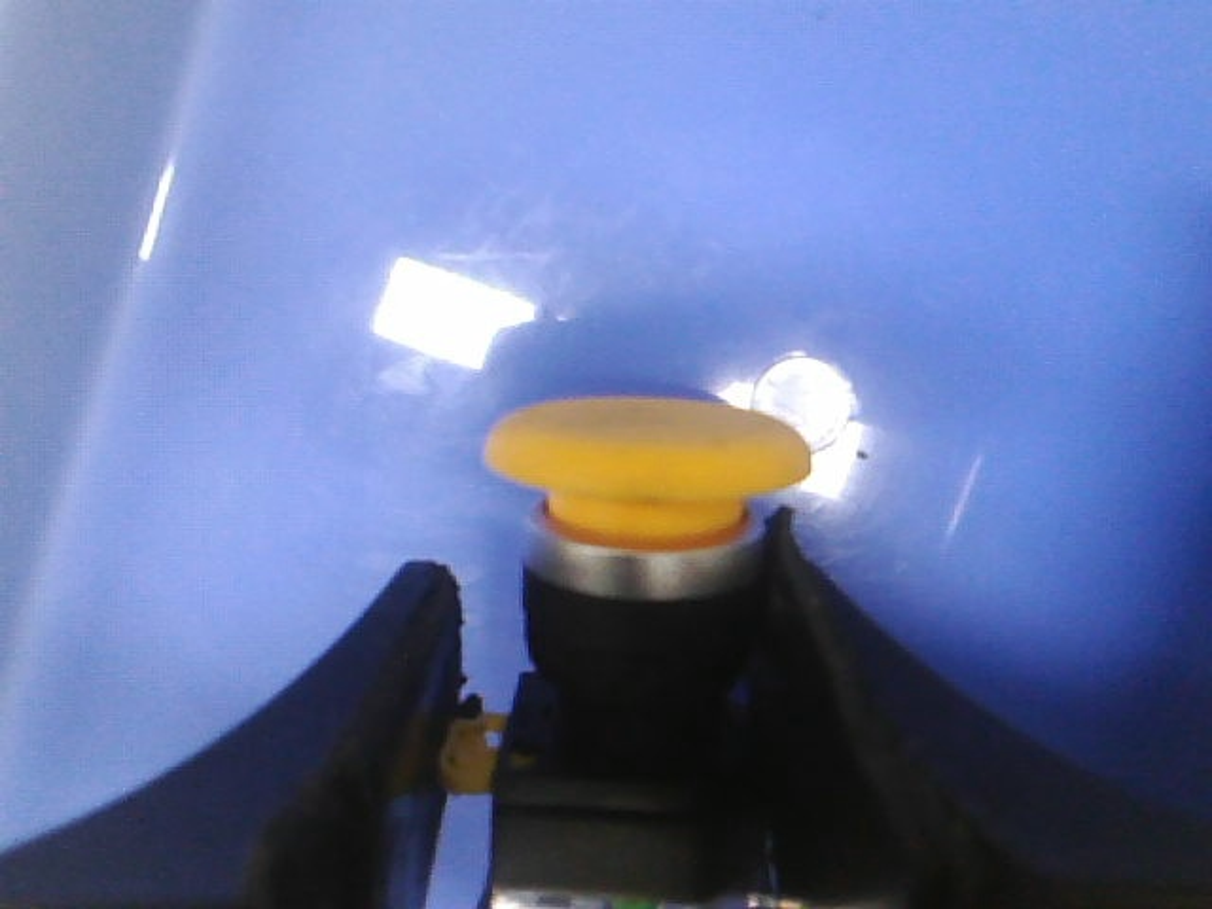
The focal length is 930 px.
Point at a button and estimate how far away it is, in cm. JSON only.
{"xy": [644, 497], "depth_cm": 10.8}
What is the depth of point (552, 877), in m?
0.102
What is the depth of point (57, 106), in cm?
12.8
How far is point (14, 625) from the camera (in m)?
0.147
